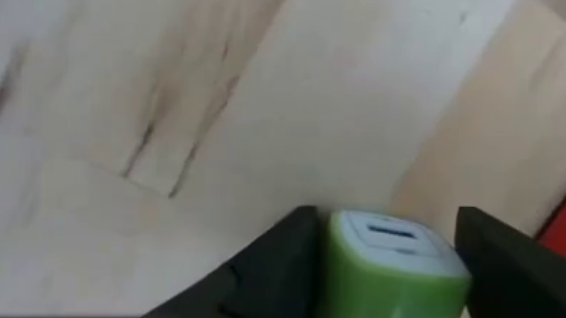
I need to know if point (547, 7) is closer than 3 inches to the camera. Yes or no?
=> no
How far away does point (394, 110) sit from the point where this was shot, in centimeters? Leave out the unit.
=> 9.6
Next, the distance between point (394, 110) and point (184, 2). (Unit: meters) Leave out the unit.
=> 0.046
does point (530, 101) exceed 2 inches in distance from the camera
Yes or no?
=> yes
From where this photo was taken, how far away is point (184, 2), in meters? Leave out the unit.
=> 0.088
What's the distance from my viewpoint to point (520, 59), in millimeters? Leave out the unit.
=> 94
